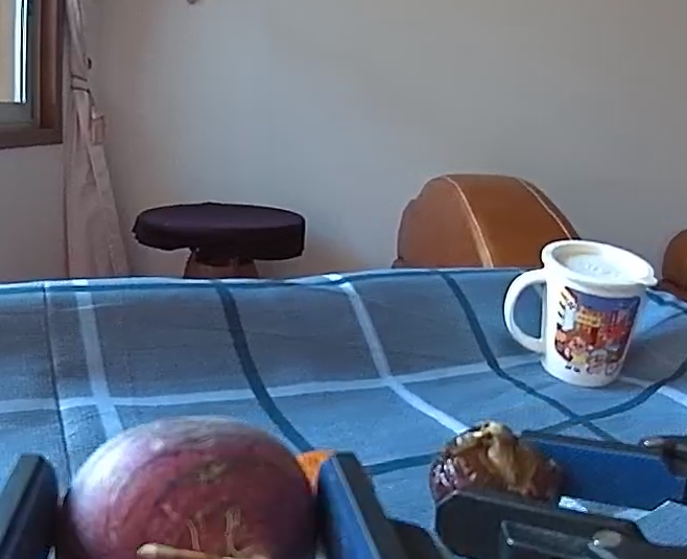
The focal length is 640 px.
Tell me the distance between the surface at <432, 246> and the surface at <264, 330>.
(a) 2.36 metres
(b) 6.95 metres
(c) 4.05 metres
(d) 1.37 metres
(d) 1.37 metres
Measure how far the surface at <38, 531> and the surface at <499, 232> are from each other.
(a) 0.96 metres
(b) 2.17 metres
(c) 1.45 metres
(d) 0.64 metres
(c) 1.45 metres
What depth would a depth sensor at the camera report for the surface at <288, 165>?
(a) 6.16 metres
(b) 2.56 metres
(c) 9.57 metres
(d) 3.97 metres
(b) 2.56 metres
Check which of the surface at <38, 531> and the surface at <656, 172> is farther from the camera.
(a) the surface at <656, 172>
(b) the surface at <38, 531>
(a) the surface at <656, 172>
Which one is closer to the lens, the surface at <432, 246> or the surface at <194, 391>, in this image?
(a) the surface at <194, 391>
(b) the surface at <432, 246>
(a) the surface at <194, 391>
